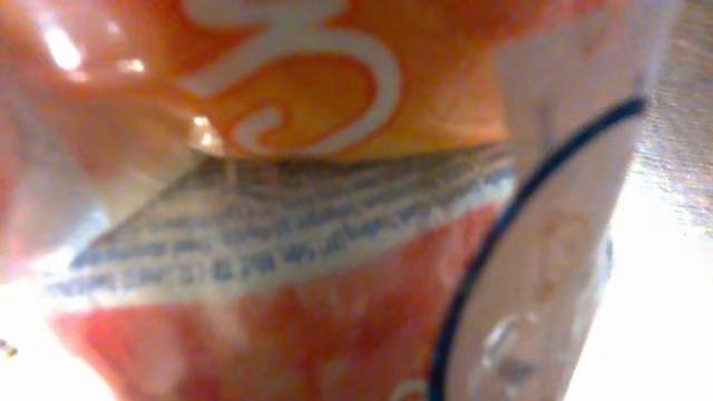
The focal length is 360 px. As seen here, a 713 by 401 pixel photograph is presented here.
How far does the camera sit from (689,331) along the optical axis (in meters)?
0.150

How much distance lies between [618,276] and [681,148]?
5.1 centimetres

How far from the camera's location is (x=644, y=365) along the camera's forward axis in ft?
0.534

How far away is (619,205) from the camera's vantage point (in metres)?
0.114

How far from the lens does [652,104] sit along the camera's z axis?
95mm

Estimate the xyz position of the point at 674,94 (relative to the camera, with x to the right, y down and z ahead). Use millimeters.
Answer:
(84, -29, 95)

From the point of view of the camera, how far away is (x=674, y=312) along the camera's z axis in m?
0.143

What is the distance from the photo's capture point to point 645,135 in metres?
0.100

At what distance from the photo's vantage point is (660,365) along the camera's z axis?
0.163 metres

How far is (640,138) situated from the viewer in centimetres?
10.0

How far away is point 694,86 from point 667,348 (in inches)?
4.79

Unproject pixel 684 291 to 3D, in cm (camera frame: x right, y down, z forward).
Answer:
(12.5, 3.4, 13.7)

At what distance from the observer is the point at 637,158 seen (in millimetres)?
104

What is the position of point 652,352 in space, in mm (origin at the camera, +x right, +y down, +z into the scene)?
(130, 66, 158)
